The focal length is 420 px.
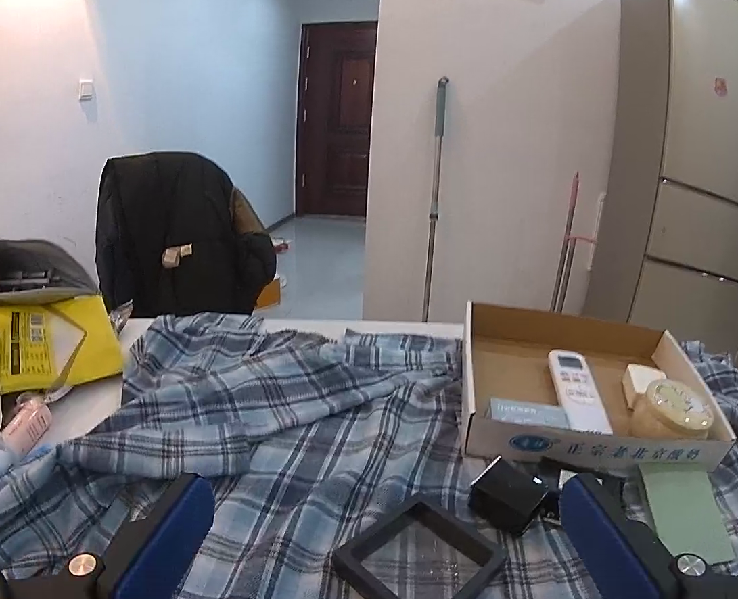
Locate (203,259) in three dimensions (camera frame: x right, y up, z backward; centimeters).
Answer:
(-55.0, 14.3, -130.8)

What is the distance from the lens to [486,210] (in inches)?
62.04

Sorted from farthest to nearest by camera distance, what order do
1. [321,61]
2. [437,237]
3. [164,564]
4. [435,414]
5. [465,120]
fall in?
[321,61] → [437,237] → [465,120] → [435,414] → [164,564]

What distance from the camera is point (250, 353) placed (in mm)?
385

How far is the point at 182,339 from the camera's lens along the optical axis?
40.1 cm

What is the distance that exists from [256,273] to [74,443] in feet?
4.04

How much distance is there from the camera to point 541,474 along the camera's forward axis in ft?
0.80

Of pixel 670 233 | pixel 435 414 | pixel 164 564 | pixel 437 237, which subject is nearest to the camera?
pixel 164 564

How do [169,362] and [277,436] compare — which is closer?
[277,436]

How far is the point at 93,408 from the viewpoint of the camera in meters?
0.31

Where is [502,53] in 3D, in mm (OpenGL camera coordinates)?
(491, 970, -1347)

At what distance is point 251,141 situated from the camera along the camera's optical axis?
3221 millimetres

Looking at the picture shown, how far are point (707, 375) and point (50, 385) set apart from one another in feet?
2.31

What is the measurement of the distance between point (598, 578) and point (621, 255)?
4.818 ft

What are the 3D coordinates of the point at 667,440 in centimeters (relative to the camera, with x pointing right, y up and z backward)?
(22.6, -9.9, -24.0)

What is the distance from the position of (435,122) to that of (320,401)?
4.679 feet

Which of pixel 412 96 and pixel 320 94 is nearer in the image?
pixel 412 96

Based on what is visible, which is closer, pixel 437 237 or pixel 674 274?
pixel 674 274

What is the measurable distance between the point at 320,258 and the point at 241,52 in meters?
1.82

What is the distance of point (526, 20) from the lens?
127.1 centimetres

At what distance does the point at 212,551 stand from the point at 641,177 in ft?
4.76

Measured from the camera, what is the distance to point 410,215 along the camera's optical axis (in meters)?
1.64

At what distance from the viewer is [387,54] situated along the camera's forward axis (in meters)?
1.43
